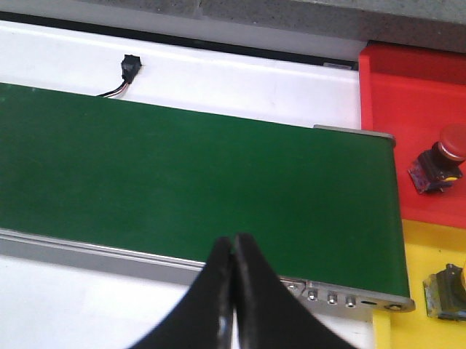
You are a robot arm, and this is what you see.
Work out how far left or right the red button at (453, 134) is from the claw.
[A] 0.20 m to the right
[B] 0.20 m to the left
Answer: [A]
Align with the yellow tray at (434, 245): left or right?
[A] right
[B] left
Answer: [A]
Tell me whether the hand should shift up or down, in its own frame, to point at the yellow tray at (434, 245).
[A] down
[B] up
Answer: [A]
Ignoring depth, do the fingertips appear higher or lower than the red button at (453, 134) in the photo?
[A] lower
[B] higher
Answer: [A]
